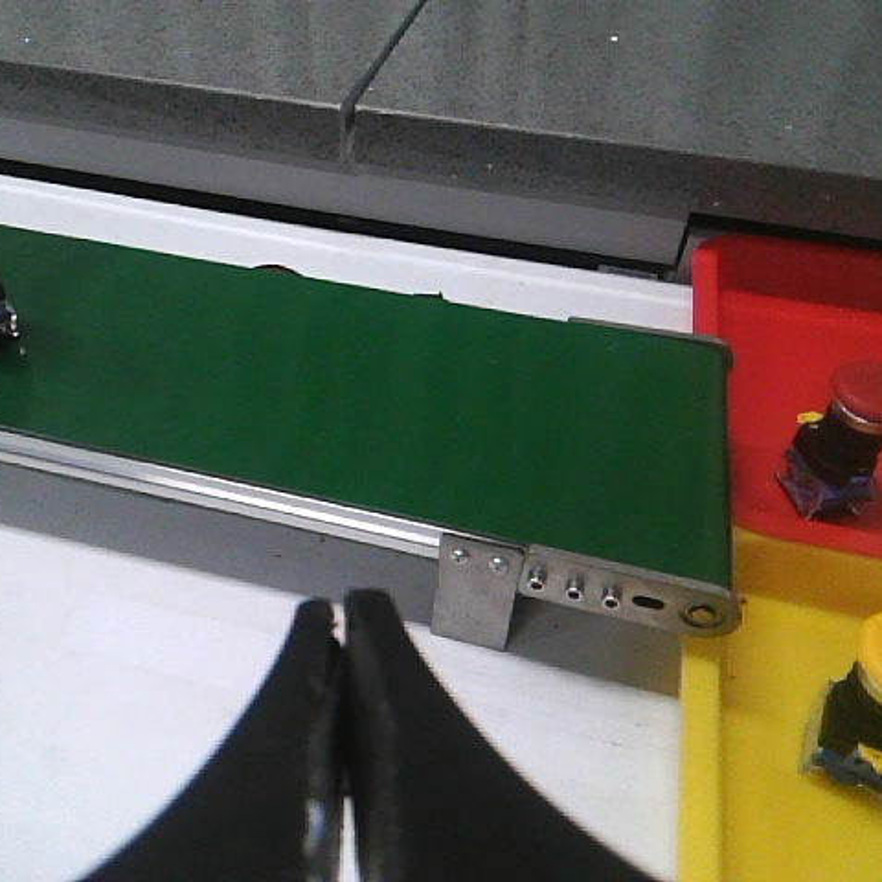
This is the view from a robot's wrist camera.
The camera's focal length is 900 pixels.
From the end effector fingertips to the yellow tray at [767, 822] it is 29.9 centimeters.
